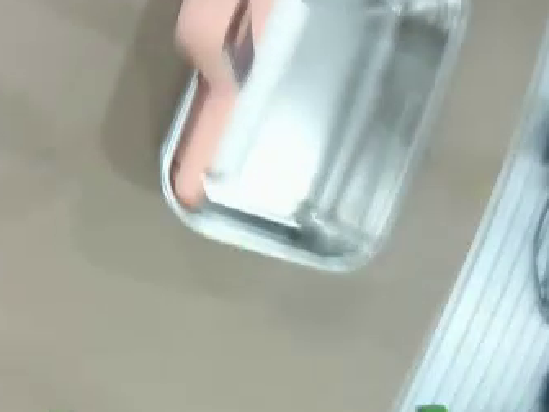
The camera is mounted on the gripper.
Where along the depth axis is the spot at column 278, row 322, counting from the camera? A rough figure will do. Estimated at 37cm.
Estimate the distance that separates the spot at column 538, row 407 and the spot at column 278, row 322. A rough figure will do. Roughly 53cm in a straight line.
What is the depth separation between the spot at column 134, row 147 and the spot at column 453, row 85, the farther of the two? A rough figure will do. Depth difference is 7cm.
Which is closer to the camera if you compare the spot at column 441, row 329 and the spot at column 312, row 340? The spot at column 312, row 340 is nearer.
